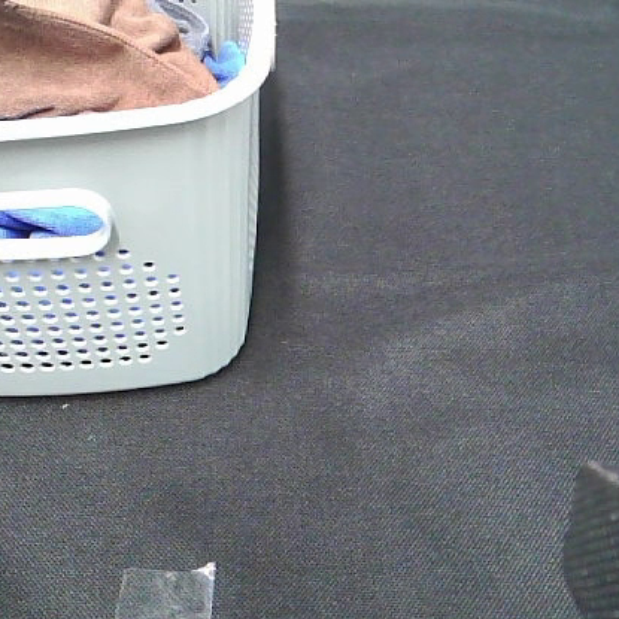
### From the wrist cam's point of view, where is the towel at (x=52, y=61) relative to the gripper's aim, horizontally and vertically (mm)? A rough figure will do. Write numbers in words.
One hundred thirty-five millimetres to the left; sixty-two millimetres up.

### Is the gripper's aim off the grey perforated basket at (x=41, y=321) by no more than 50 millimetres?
No.

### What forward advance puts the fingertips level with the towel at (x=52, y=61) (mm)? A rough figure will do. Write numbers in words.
Three hundred ninety-nine millimetres.

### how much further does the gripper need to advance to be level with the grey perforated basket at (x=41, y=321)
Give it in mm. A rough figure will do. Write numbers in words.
Two hundred thirty-four millimetres.

